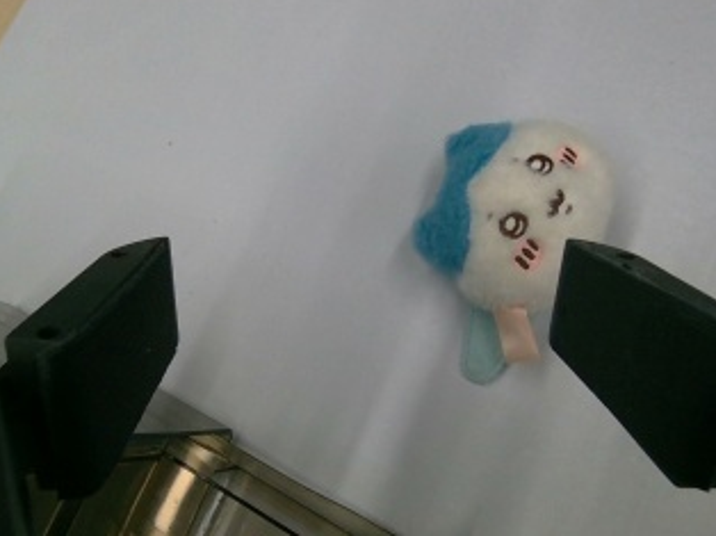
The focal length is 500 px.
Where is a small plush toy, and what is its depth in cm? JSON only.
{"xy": [523, 199], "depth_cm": 14.6}
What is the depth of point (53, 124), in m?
0.259
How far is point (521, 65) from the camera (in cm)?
19.8
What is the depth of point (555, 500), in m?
0.151
